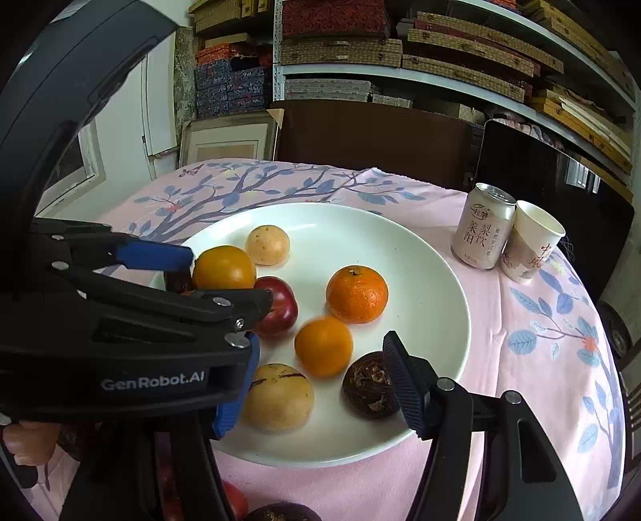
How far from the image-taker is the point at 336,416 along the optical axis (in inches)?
5.09

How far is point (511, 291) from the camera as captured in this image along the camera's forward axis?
0.715ft

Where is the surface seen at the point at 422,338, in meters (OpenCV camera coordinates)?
(0.076, 0.049, 0.170)

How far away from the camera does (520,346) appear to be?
6.48 inches

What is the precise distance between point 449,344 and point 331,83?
1136 mm

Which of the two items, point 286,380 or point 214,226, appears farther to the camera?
point 214,226

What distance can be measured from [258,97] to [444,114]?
2.968 ft

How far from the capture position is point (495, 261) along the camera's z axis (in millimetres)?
244

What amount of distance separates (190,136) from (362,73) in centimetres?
97.3

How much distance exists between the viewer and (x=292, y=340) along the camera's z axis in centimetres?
17.4

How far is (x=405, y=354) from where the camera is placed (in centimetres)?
9.6

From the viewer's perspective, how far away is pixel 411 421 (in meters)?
0.075

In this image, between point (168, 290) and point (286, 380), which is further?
point (168, 290)

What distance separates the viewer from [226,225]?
0.812 ft

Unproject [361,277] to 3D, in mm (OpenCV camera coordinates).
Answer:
(27, 3, 171)

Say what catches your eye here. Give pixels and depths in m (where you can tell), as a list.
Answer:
- dark red plum [279,307]
- can [483,231]: 0.224 m
- paper cup [529,247]: 0.201 m

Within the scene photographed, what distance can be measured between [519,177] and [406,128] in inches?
19.26

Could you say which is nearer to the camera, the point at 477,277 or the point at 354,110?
the point at 477,277
